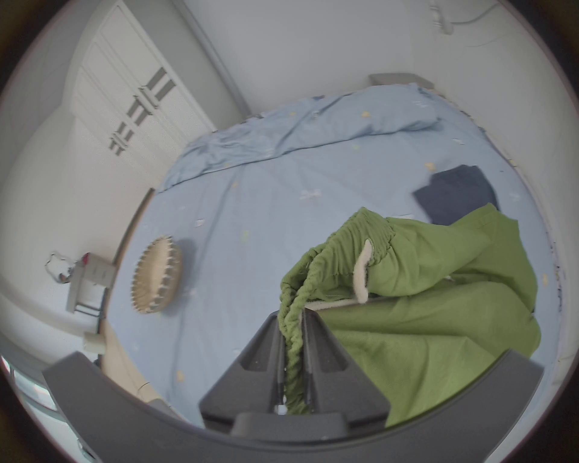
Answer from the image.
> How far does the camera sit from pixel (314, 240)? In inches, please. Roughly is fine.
13 inches, roughly.
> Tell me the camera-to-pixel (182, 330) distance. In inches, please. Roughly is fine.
Estimated at 13 inches.
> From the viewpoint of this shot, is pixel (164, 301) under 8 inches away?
no
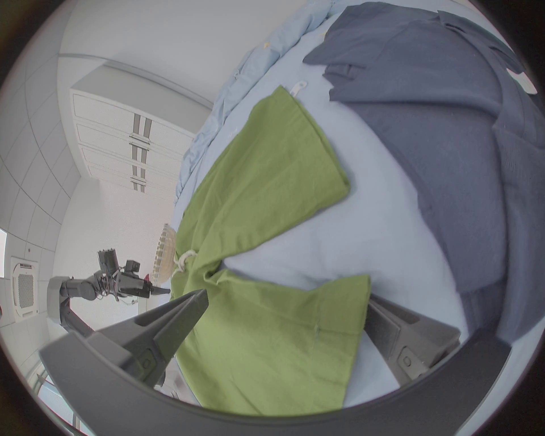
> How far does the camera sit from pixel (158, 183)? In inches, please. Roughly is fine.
67 inches, roughly.
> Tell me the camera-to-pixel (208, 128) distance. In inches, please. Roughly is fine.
Estimated at 23 inches.
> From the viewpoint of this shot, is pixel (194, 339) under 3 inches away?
no
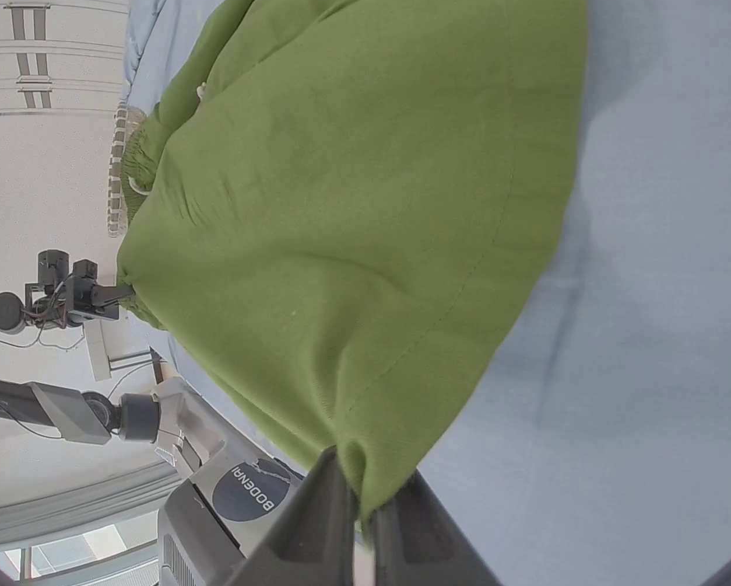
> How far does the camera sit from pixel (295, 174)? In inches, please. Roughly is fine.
6 inches, roughly.
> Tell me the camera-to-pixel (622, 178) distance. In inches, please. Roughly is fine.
Estimated at 3 inches.
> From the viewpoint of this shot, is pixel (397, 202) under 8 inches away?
yes
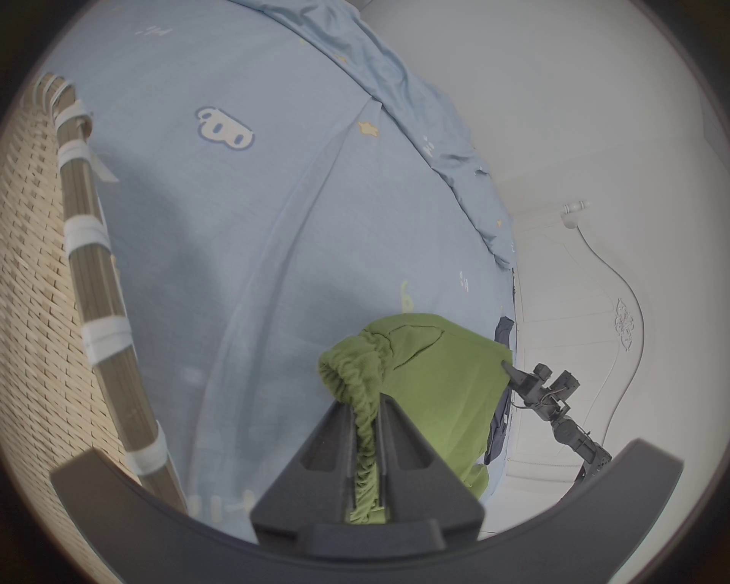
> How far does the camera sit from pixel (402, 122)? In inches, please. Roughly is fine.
11 inches, roughly.
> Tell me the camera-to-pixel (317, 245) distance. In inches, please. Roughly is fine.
Estimated at 6 inches.
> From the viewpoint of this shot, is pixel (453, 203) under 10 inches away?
no
